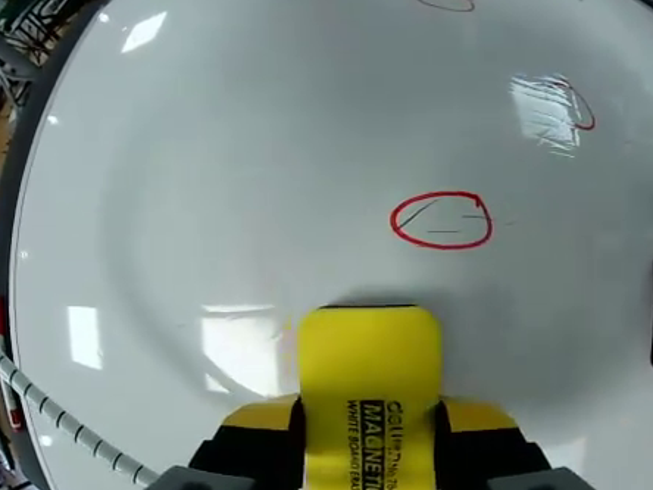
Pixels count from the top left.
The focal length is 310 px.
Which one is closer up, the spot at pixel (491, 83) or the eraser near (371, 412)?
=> the eraser near (371, 412)
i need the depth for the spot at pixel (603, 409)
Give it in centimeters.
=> 9.7 centimeters
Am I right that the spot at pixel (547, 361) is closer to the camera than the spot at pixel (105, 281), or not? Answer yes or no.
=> yes
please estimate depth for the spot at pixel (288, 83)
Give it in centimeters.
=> 15.0 centimeters
